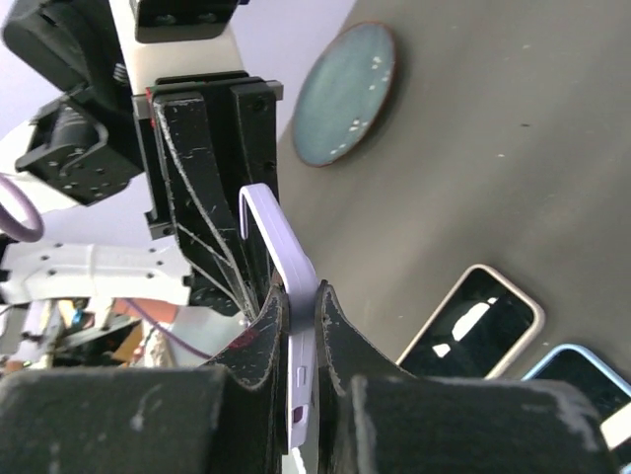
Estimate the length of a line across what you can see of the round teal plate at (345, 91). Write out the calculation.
True size ≈ 20.7 cm
Edge pixels: (308, 164), (378, 24)
Size in pixels = √((378 − 308)² + (164 − 24)²) = 157 px
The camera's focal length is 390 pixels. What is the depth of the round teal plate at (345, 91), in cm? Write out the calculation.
Depth = focal length × true size ÷ size in pixels = 390 × 20.7 ÷ 157 = 51.4 cm
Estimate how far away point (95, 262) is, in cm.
44.5
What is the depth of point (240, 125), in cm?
19.7
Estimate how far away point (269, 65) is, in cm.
67.2
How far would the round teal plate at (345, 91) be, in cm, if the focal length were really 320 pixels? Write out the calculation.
Depth = focal length × true size ÷ size in pixels = 320 × 20.7 ÷ 157 = 42.2 cm
